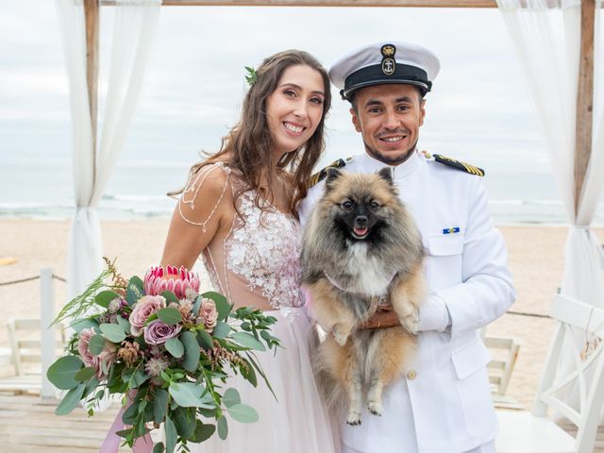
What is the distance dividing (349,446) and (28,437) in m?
2.87

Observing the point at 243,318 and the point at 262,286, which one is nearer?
the point at 243,318

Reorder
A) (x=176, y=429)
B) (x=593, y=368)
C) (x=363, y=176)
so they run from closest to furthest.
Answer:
(x=176, y=429), (x=363, y=176), (x=593, y=368)

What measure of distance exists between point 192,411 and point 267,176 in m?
0.93

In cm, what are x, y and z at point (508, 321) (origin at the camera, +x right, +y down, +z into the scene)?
(341, 157, 1023)

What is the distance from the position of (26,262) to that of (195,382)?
15.7 meters

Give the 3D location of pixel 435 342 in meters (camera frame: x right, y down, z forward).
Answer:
(0.39, 0.33, 1.78)

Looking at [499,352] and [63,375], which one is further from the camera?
[499,352]

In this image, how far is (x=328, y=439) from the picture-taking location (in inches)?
73.6

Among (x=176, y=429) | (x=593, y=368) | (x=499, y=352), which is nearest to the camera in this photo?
(x=176, y=429)

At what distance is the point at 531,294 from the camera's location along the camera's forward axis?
1253 cm

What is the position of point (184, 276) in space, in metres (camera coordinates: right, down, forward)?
(-0.27, 0.11, 1.40)

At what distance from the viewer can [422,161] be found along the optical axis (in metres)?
1.96

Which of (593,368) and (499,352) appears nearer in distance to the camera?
(593,368)

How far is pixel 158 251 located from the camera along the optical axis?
16.1 m

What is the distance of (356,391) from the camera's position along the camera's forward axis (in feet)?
5.83

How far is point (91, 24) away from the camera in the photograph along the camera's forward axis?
4730mm

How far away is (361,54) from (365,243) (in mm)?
576

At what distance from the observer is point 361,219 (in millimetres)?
1743

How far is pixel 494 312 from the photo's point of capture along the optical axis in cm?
171

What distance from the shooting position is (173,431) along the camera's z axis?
1.26m

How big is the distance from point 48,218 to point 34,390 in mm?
18709

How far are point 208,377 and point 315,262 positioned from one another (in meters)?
0.65
